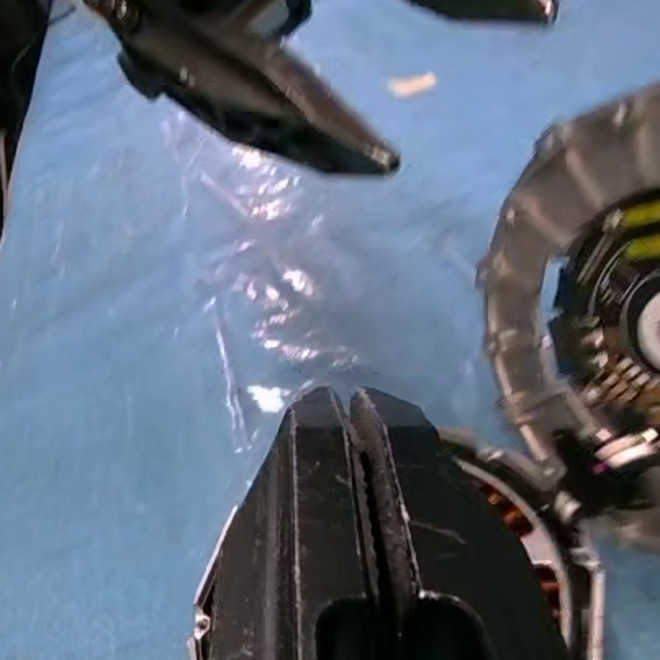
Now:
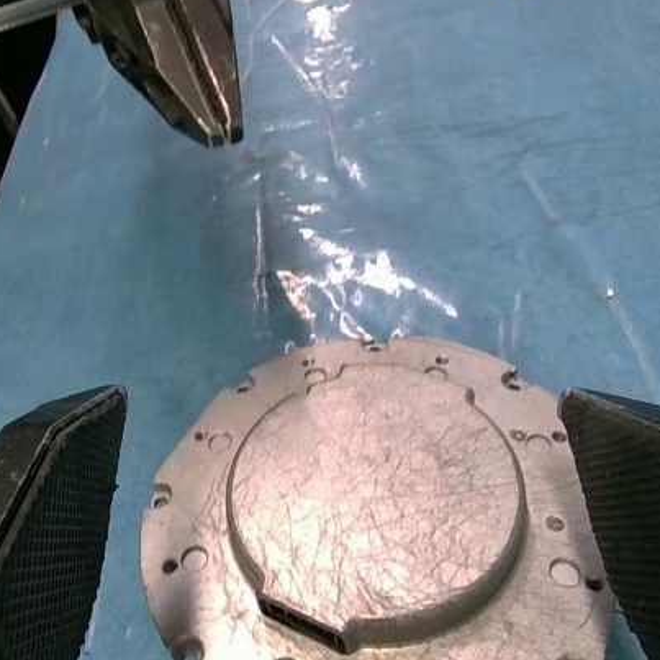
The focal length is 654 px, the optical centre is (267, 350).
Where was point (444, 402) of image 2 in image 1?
hidden
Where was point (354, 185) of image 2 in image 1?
[301, 293]
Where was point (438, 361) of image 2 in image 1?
hidden
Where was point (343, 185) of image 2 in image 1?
[291, 295]
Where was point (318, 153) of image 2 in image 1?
[263, 270]
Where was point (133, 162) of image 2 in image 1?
[96, 311]
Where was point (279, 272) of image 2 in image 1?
[248, 388]
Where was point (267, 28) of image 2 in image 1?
[197, 167]
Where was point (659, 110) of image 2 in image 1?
hidden
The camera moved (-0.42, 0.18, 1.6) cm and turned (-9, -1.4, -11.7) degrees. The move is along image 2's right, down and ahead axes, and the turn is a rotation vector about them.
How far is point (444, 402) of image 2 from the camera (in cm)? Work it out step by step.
In image 1: hidden, so can't triangulate
Depth by eye: about 12.7 cm
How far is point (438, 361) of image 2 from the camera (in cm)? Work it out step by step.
In image 1: hidden, so can't triangulate
Depth by eye: about 14.7 cm
